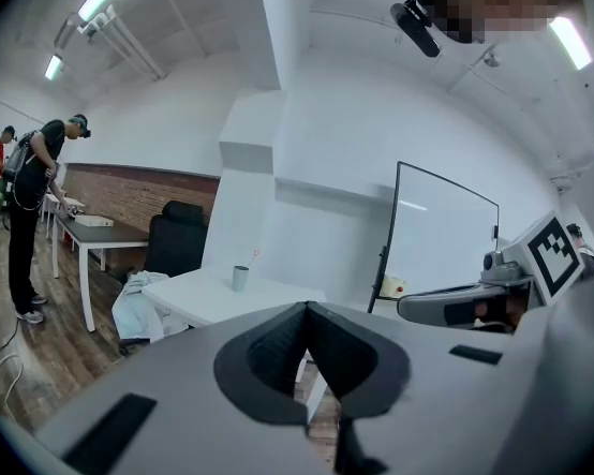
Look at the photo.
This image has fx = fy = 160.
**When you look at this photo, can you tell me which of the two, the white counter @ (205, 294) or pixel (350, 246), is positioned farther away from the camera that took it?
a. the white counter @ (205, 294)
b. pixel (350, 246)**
b

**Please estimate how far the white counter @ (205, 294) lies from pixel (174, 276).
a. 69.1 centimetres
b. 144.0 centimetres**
a

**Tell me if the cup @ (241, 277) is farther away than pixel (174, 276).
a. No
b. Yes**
a

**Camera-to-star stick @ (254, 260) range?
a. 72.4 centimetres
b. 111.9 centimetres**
b

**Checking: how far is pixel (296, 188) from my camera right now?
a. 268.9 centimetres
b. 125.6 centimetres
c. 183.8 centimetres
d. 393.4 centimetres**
b

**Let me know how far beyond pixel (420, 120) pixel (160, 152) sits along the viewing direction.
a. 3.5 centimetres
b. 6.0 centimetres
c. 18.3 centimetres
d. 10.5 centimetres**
c

